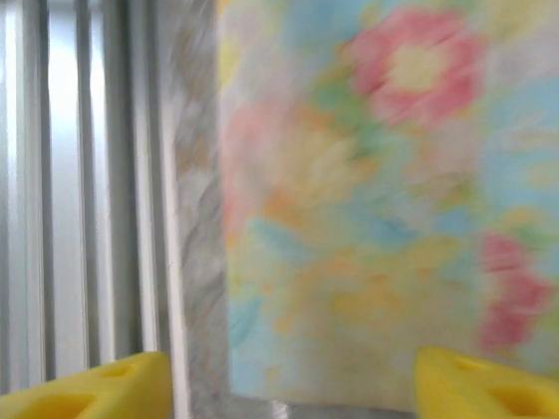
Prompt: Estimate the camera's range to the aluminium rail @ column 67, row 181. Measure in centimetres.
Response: Close to 20.2 centimetres.

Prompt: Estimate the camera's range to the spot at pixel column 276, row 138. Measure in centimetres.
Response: Close to 16.5 centimetres.

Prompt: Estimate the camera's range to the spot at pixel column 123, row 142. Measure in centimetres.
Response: Close to 20.0 centimetres.

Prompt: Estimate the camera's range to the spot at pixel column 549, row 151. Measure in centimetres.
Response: Close to 13.0 centimetres.

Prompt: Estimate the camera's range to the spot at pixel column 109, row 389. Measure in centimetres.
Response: Close to 7.1 centimetres.

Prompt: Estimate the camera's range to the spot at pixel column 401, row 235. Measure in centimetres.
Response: Close to 14.4 centimetres.

